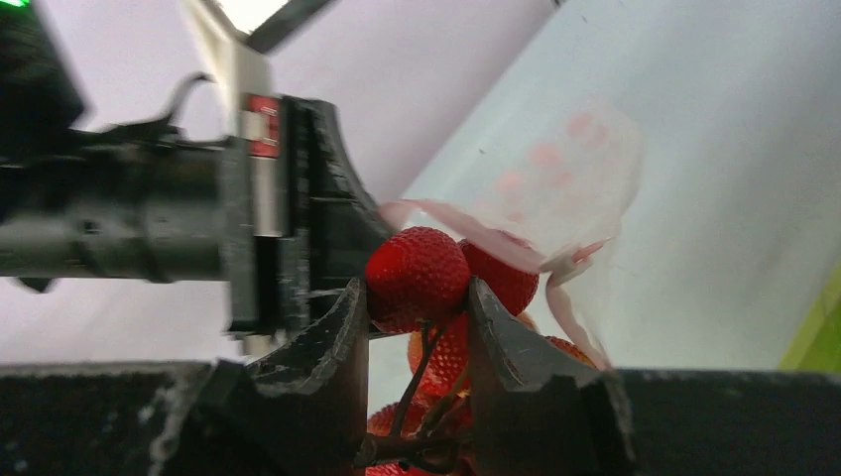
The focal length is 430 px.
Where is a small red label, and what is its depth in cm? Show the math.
Pixel: (264, 104)
Edge pixels: (263, 96), (263, 156)
Apparent size = 156 - 96 = 60 px
Real size ~ 2.0 cm
Distance from the camera = focal length * real size / apparent size = 430 * 2.0 / 60 = 14.3 cm
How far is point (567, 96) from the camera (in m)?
0.577
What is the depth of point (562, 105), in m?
0.573
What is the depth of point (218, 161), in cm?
16.5
